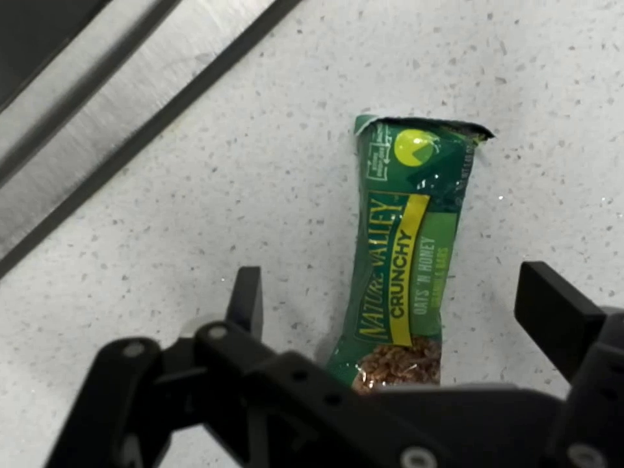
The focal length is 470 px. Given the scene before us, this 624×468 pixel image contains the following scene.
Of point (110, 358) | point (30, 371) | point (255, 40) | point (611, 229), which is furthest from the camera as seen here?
point (30, 371)

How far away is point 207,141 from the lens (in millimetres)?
201

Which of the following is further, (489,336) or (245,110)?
(489,336)

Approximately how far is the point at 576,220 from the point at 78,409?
20.2cm

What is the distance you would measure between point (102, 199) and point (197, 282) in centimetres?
5.6

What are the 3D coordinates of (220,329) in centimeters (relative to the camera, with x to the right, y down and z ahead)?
(-2.2, 2.3, 11.4)

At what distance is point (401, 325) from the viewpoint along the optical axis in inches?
7.68

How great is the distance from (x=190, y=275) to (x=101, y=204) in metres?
0.051

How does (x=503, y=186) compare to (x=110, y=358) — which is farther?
(x=503, y=186)

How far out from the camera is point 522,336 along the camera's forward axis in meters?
0.225

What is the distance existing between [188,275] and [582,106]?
183mm

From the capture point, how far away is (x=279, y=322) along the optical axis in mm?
226

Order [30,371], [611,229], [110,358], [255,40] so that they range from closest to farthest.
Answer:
1. [110,358]
2. [255,40]
3. [611,229]
4. [30,371]

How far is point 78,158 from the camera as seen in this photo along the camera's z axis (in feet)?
0.660

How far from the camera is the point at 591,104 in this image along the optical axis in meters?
0.193

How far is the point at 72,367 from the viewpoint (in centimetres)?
23.7

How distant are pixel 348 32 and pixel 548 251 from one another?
128 mm

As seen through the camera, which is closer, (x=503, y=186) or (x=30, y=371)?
(x=503, y=186)

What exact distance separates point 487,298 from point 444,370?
0.042 meters

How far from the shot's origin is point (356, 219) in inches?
8.27

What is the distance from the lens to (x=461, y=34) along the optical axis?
186 mm

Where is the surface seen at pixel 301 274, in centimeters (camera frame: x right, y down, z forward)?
(-0.5, 1.9, 21.9)

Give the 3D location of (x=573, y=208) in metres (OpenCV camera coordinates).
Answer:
(0.112, -0.011, 0.206)
